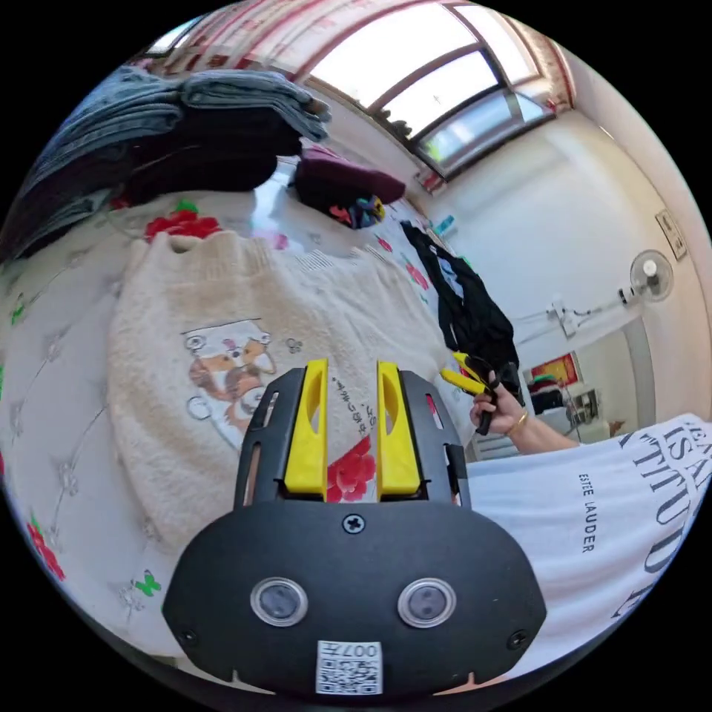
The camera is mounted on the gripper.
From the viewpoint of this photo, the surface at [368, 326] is 35.9 cm away.
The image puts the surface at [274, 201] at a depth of 41.9 cm.
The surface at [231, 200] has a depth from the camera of 32.7 cm.
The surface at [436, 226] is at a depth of 169.9 cm.
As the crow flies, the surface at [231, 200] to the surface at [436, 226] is 197.1 cm.
